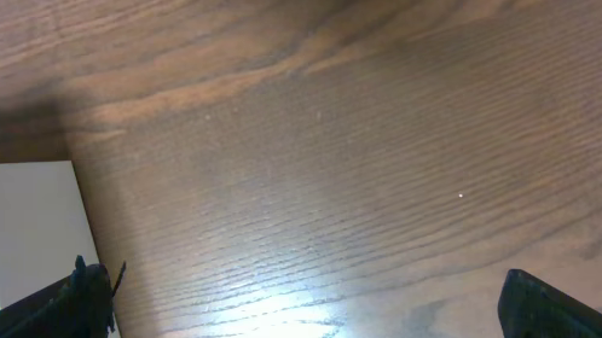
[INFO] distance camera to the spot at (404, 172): 11.0 in
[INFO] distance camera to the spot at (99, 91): 11.7 in
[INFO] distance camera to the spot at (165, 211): 11.6 in
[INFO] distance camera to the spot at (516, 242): 10.8 in
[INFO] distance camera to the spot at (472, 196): 10.8 in
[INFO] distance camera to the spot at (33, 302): 2.9 in
